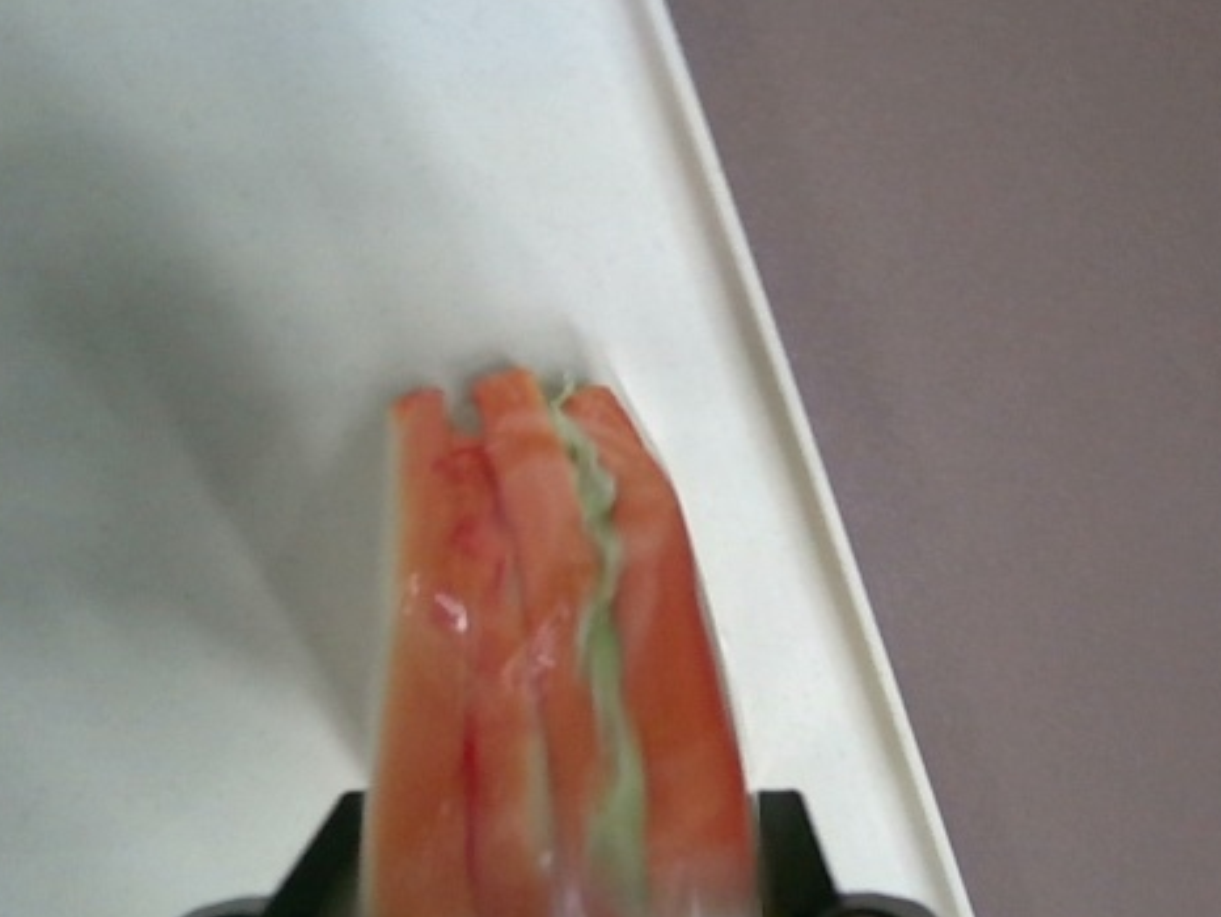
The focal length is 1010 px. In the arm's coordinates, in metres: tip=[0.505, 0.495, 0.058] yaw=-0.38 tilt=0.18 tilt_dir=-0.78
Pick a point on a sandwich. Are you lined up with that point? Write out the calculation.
Sandwich: at (556, 690)
Where the gripper would land: (579, 827)
Offset right in the picture ~ -0.003 m
Offset up in the picture ~ 0.027 m
Picture right, in the arm's axes = (cos(yaw), sin(yaw)) = (cos(-0.38), sin(-0.38)) = (0.929, -0.371)
Picture up, in the arm's axes = (-sin(yaw), cos(yaw)) = (0.371, 0.929)
Move = offset right * picture right + offset up * picture up = -0.003 * (0.929, -0.371) + 0.027 * (0.371, 0.929) = (0.007, 0.026) m
New position = tip + move = (0.505, 0.495) + (0.007, 0.026) = (0.512, 0.521) m
Length of the move = sqrt(0.007**2 + 0.026**2) = 0.027 m
Lined up (within 0.02 m)? 0.027 >= 0.02, so no
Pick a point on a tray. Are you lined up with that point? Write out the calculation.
Tray: at (111, 323)
Where the gripper would land: (579, 827)
Offset right in the picture ~ -0.080 m
Offset up in the picture ~ 0.076 m
Picture right, in the arm's axes = (cos(yaw), sin(yaw)) = (cos(-0.38), sin(-0.38)) = (0.929, -0.371)
Picture up, in the arm's axes = (-sin(yaw), cos(yaw)) = (0.371, 0.929)
Move = offset right * picture right + offset up * picture up = -0.080 * (0.929, -0.371) + 0.076 * (0.371, 0.929) = (-0.046, 0.100) m
New position = tip + move = (0.505, 0.495) + (-0.046, 0.100) = (0.459, 0.595) m
Length of the move = sqrt((-0.046)**2 + 0.100**2) = 0.110 m
Lined up (within 0.02 m)? 0.110 >= 0.02, so no
